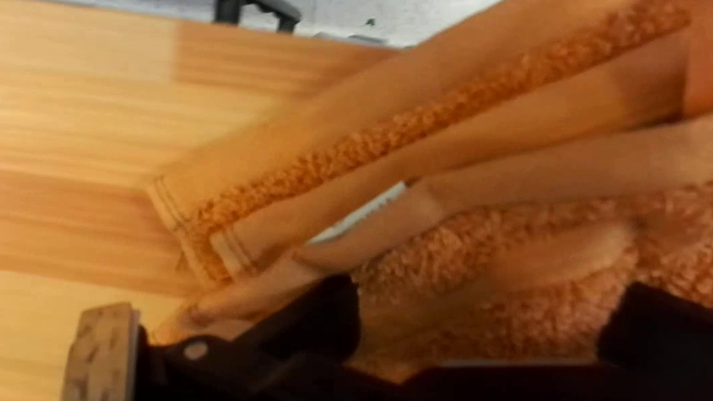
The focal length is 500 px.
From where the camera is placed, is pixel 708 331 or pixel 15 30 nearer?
pixel 708 331

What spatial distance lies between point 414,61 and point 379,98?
12mm

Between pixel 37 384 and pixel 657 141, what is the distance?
0.624ft

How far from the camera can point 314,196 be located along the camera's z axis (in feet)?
0.42

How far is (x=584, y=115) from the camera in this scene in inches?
4.46

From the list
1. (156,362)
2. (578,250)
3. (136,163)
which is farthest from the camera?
(136,163)

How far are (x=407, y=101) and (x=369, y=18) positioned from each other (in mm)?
593

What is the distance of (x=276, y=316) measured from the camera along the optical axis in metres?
0.11

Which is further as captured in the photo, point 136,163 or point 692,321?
point 136,163

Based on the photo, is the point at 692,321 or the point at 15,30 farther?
the point at 15,30

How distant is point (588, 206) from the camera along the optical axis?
0.12 m

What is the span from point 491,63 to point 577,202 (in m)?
0.04

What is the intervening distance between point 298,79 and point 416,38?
583 millimetres

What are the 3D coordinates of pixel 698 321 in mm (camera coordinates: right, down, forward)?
(72, 26, 102)

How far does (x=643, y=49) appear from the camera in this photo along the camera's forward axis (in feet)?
0.36

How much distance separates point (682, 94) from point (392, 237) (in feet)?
0.24

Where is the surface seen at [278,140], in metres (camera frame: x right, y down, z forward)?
(-0.020, -0.016, 0.130)

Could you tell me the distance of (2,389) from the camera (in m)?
0.16

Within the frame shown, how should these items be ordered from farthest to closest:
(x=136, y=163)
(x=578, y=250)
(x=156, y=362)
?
1. (x=136, y=163)
2. (x=578, y=250)
3. (x=156, y=362)

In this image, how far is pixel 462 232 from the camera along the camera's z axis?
123 millimetres

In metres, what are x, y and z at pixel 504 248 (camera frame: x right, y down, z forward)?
(0.037, 0.012, 0.122)

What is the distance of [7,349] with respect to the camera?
160 millimetres

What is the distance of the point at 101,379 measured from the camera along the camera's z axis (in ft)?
0.29
